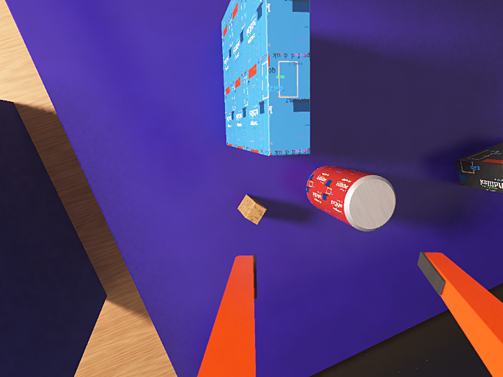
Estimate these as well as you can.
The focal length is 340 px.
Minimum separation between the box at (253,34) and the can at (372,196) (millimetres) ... 99
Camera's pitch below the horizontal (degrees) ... 74
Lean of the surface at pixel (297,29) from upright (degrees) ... 90
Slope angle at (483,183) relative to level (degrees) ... 90
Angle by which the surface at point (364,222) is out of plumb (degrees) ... 90
